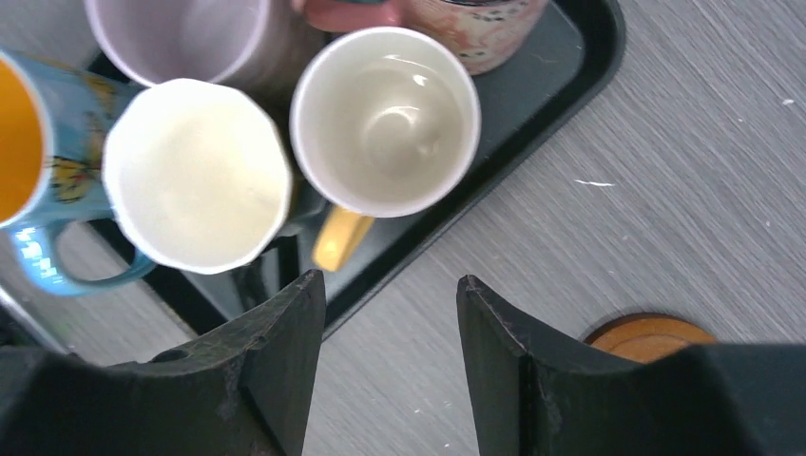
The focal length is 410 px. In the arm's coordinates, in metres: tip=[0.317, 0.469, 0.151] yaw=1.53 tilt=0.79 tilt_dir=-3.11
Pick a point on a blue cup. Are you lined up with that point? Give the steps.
Blue cup: pixel (63, 104)
Where the gripper would land if lowered vertically: (407, 244)
Offset right in the picture ≈ -0.153 m
Offset up in the picture ≈ 0.075 m
Picture right, in the arm's axes = (cos(yaw), sin(yaw)) = (cos(1.53), sin(1.53)) = (0.041, 0.999)
Picture up, in the arm's axes = (-sin(yaw), cos(yaw)) = (-0.999, 0.041)
Move = offset right × picture right + offset up × picture up = -0.153 × (0.041, 0.999) + 0.075 × (-0.999, 0.041) = (-0.081, -0.150) m
New position = tip + move = (0.317, 0.469) + (-0.081, -0.150) = (0.236, 0.319) m
Length of the move = √((-0.081)² + (-0.150)²) = 0.170 m
Lined up (within 0.02 m)? 0.170 ≥ 0.02, so no
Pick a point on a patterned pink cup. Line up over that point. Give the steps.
Patterned pink cup: pixel (482, 28)
Where the gripper would land if lowered vertically: (407, 244)
Offset right in the picture ≈ 0.037 m
Offset up in the picture ≈ 0.102 m
Picture right, in the arm's axes = (cos(yaw), sin(yaw)) = (cos(1.53), sin(1.53)) = (0.041, 0.999)
Picture up, in the arm's axes = (-sin(yaw), cos(yaw)) = (-0.999, 0.041)
Move = offset right × picture right + offset up × picture up = 0.037 × (0.041, 0.999) + 0.102 × (-0.999, 0.041) = (-0.100, 0.041) m
New position = tip + move = (0.317, 0.469) + (-0.100, 0.041) = (0.217, 0.510) m
Length of the move = √((-0.100)² + 0.041²) = 0.108 m
Already lined up (within 0.02 m)? 0.108 ≥ 0.02, so no
